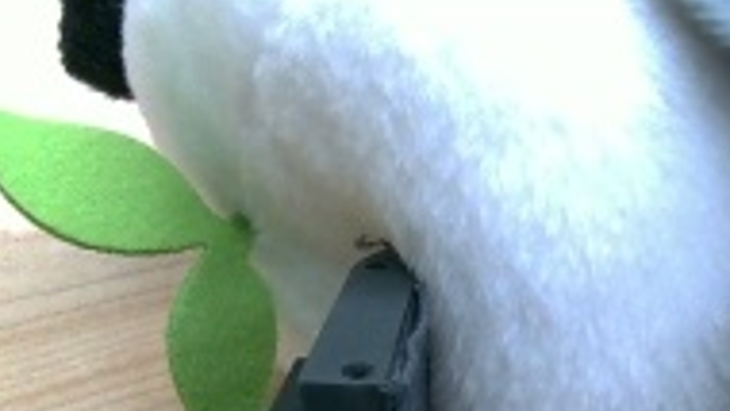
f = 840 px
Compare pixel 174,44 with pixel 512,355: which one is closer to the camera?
Looks like pixel 512,355.

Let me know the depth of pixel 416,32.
I'd say 88 mm.

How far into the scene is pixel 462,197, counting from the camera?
It's 85 mm away.

